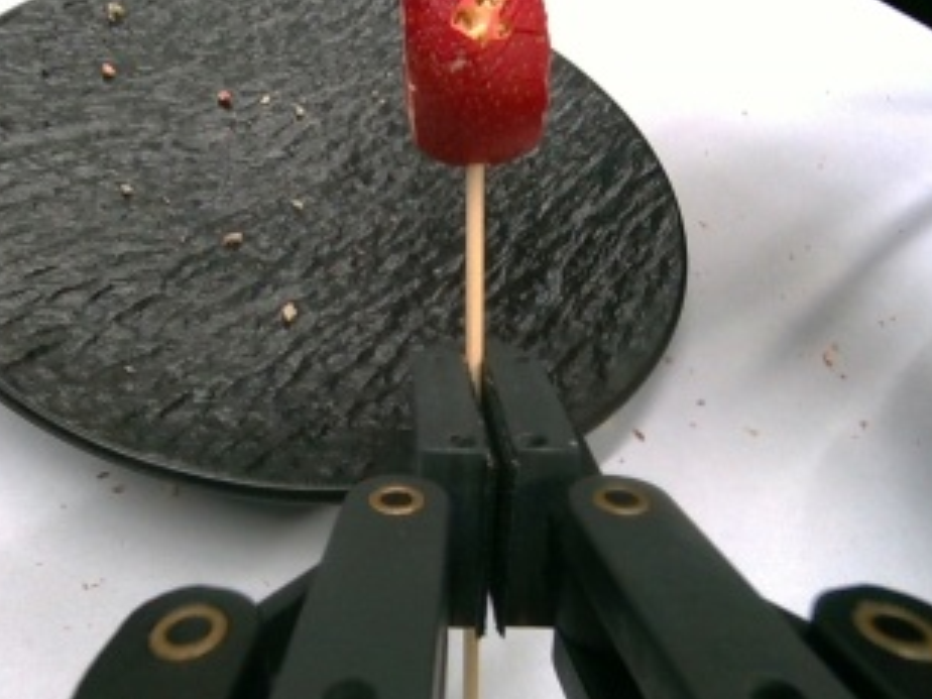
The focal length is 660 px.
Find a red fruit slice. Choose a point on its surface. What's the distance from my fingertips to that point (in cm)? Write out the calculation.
Where the fingertips would meet: at (459, 401), depth ≈ 11.4 cm
Red fruit slice: at (476, 34), depth ≈ 8.3 cm
Forward = object depth - fingertip depth = 8.3 - 11.4 = -3.1 cm
Right of the fingertips ≈ 0.0 cm
Down from the fingertips ≈ -4.8 cm
Total distance = √(forward² + right² + down²) = √((-3.1)² + 0.0² + (-4.8)²) = 5.7 cm
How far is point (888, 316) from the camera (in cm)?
21.8
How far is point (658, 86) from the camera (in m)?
0.281
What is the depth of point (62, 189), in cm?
16.6
